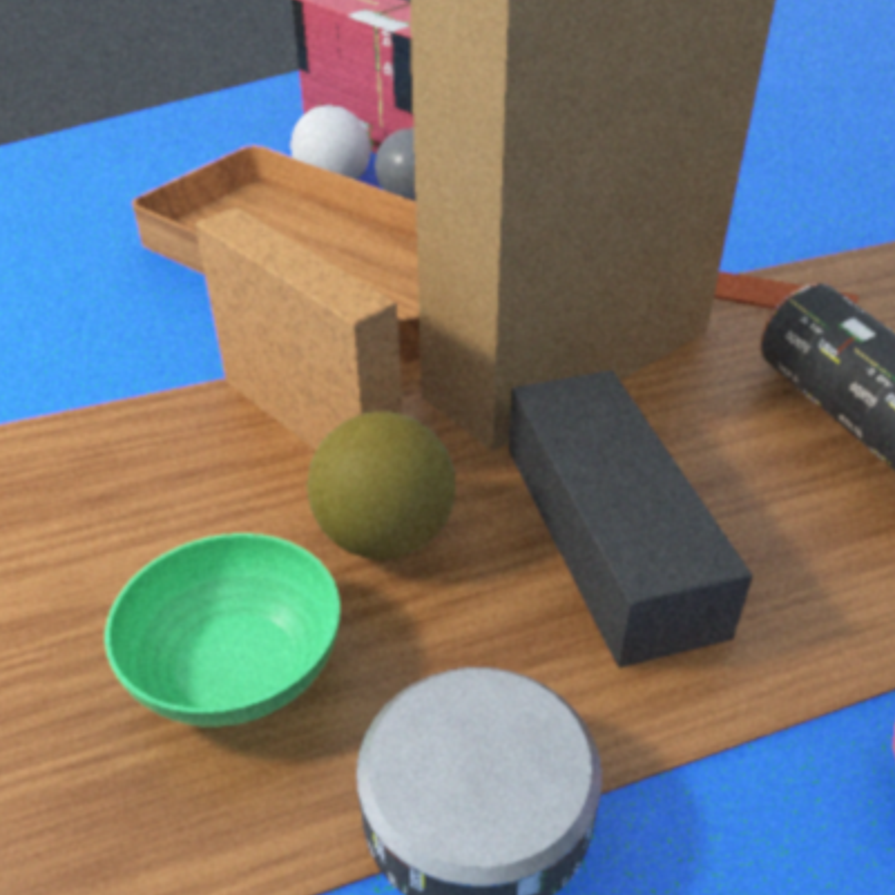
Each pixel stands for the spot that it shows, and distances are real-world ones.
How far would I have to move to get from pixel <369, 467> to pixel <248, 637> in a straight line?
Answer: 89 mm
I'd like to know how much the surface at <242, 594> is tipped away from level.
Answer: 40°
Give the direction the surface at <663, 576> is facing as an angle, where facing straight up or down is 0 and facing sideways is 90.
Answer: 0°
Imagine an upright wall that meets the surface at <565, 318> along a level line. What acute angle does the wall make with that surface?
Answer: 0°
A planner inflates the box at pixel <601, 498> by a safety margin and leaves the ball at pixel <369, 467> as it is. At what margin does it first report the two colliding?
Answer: 42 mm
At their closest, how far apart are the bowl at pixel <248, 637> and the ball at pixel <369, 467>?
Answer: 16 mm
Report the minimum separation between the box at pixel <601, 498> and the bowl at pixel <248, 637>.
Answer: 107 mm
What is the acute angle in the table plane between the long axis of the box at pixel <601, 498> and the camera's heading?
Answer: 16°
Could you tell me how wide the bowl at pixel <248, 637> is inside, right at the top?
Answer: 87 mm
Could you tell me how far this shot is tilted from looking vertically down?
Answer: 49°
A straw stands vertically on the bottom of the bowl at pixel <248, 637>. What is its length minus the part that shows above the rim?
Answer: 29 mm
